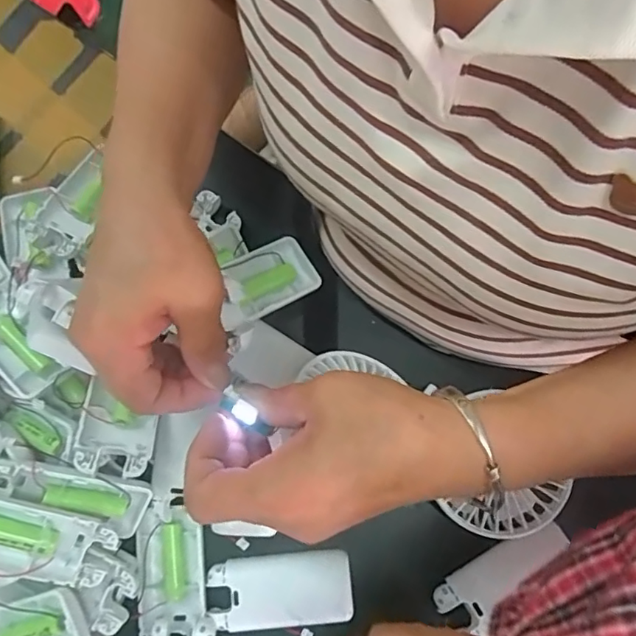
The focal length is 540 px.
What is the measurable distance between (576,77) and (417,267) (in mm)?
116

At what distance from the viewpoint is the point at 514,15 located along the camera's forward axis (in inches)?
6.07

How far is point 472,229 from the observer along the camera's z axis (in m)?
0.227

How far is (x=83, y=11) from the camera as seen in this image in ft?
4.639

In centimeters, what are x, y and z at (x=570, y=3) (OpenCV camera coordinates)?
(6.4, -7.9, 14.2)

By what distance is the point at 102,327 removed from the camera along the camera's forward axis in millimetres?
231

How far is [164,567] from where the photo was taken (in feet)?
1.149

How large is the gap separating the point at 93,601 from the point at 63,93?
14.99 inches

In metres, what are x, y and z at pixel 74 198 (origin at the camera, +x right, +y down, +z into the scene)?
(-0.178, -0.086, 0.402)

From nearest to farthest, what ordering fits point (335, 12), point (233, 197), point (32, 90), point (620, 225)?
point (620, 225) → point (335, 12) → point (233, 197) → point (32, 90)

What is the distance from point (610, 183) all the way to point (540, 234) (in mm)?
30

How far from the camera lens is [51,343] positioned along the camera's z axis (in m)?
0.314

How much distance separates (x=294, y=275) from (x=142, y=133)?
0.147 m

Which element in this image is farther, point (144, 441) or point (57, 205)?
point (57, 205)

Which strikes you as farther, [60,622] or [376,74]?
[60,622]

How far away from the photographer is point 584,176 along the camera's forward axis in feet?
0.601

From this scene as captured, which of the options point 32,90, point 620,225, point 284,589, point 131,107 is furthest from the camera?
point 32,90

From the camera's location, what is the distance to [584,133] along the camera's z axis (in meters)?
0.175

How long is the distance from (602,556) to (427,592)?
19.4 cm

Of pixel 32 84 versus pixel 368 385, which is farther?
pixel 32 84

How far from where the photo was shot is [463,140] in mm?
206

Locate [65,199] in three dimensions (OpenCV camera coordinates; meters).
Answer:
(-0.183, -0.085, 0.399)

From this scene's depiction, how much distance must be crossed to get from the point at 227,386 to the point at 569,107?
19.0cm
